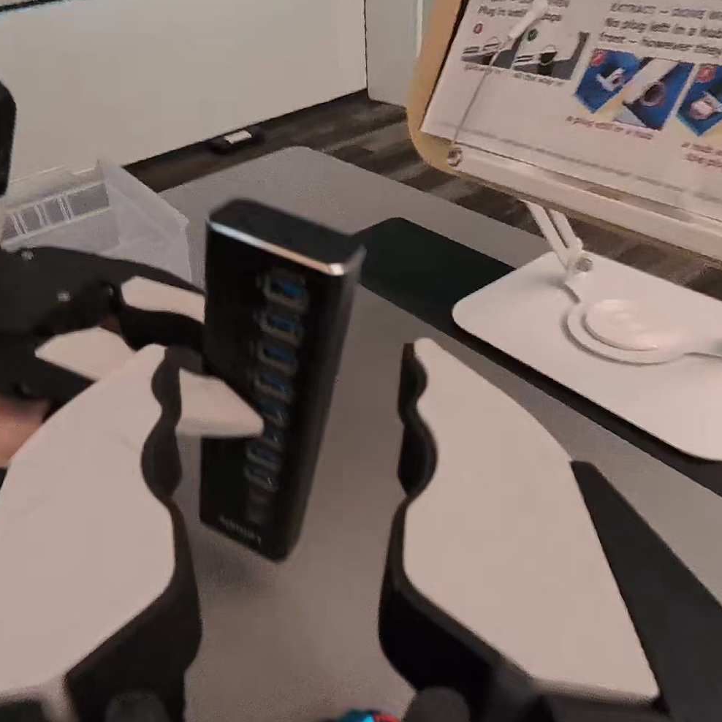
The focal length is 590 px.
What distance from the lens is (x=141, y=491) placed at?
83 mm

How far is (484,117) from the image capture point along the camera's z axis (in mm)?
390

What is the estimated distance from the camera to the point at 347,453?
0.385m

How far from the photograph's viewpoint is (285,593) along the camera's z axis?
306 millimetres

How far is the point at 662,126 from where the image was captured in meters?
0.323

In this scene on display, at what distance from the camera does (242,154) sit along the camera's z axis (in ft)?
9.786

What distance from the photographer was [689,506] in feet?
1.146

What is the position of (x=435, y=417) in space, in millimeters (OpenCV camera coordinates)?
(12, 10, 104)

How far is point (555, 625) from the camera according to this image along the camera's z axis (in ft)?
0.229

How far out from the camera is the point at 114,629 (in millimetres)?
63
